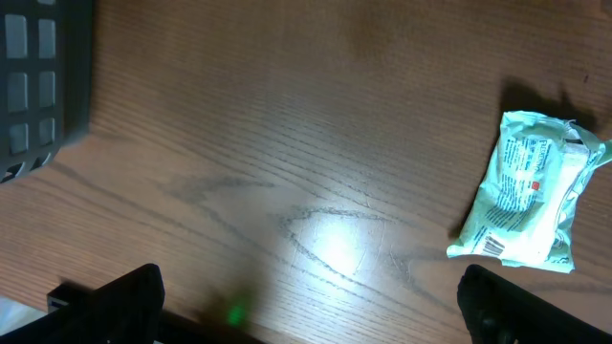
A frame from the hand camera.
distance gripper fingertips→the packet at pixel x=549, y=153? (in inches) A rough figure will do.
8 inches
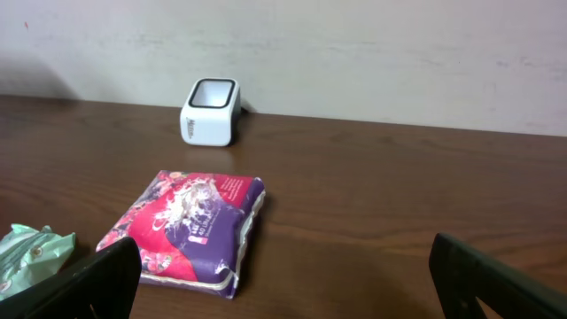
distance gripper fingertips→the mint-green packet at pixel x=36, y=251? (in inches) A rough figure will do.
11 inches
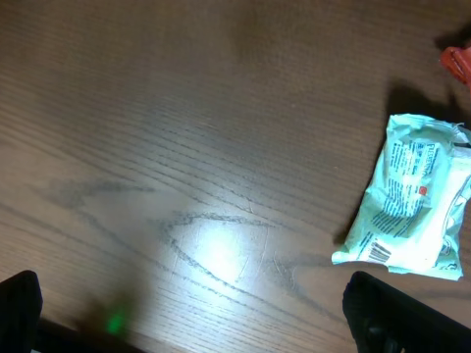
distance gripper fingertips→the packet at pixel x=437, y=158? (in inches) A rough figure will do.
7 inches
